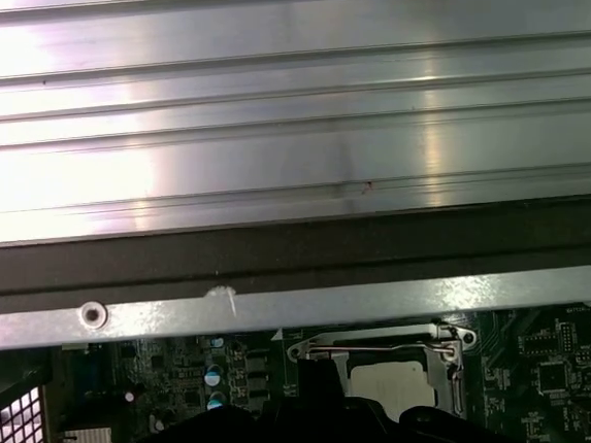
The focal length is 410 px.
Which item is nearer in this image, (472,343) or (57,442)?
(57,442)

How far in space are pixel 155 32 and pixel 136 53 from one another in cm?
1.6

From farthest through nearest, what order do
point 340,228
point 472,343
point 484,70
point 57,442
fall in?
point 484,70 > point 472,343 > point 57,442 > point 340,228

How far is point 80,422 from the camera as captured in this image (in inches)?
7.74

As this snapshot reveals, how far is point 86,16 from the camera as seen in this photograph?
0.238 meters

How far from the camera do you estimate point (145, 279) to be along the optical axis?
7.1 centimetres

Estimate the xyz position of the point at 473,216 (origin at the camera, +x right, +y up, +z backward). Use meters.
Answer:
(0.031, 0.001, -0.071)

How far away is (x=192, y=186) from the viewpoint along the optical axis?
0.812ft

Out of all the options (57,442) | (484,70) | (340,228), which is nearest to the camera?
(340,228)

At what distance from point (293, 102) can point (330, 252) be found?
7.43 inches

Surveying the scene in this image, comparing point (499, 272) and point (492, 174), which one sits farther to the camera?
point (492, 174)

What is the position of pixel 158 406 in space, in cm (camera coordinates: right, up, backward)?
(-7.4, -10.0, -22.1)

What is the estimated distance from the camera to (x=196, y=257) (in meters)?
0.071

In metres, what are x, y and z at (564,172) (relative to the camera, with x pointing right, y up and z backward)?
(0.166, 0.030, -0.250)

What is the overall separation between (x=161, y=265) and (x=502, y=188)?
0.776ft

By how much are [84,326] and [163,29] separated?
0.712 ft

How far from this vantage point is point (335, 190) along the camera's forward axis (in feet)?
0.822

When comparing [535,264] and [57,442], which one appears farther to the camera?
[57,442]

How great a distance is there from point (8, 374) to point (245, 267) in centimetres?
12.5

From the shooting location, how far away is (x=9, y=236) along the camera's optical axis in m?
0.247

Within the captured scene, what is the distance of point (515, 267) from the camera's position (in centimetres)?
7.2

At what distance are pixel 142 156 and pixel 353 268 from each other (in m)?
0.207

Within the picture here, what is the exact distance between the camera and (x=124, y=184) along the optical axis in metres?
0.246
